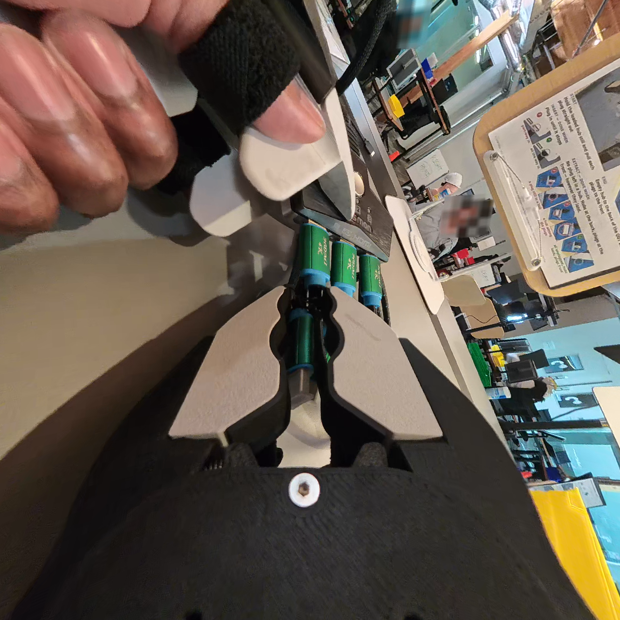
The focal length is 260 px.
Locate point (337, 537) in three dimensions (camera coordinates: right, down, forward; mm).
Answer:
(5, 38, 44)

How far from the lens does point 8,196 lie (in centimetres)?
6.1

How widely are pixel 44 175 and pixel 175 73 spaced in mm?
58

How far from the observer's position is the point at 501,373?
3412 mm

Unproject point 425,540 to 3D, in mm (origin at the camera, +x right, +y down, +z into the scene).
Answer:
(19, 38, 43)

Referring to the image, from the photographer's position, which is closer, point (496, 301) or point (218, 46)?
point (218, 46)

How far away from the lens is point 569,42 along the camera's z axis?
412.8 cm

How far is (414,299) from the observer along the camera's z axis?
16.14 inches

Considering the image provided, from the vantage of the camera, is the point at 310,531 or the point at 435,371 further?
the point at 435,371

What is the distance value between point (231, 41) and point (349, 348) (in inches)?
3.70

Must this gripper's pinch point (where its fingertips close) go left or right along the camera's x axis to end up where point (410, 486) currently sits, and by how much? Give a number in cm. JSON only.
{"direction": "right", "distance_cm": 2.0}

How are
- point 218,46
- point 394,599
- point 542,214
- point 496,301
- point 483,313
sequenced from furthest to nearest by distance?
point 496,301 → point 483,313 → point 542,214 → point 218,46 → point 394,599

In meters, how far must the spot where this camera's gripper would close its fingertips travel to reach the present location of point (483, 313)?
2.196

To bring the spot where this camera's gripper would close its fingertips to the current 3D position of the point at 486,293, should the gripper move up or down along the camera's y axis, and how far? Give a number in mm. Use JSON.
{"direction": "up", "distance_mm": 222}

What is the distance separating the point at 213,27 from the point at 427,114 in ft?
20.653

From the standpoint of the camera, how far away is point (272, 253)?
18.8 centimetres

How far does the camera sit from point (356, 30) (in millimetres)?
2993

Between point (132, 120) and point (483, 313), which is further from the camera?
point (483, 313)

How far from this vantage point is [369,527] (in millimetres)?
45

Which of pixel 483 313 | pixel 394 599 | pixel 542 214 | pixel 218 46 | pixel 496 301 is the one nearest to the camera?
pixel 394 599

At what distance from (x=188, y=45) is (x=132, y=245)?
0.080 meters

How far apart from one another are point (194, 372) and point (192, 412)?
0.59 inches

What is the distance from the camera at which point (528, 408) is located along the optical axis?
3247 millimetres

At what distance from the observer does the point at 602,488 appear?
474.7 cm

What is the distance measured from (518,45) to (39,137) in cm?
739.9

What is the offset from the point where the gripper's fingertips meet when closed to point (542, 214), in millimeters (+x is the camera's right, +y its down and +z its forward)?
(388, -151, 288)

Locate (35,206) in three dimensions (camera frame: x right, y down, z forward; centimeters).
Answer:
(-7.1, -2.7, 6.7)
